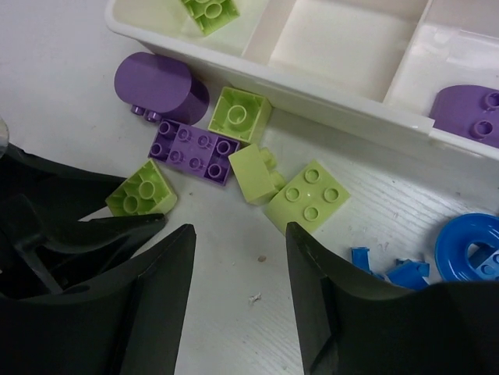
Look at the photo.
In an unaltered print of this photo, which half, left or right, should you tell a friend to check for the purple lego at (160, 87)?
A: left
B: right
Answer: A
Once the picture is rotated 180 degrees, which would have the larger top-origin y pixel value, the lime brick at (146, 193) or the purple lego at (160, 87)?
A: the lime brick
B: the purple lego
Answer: B
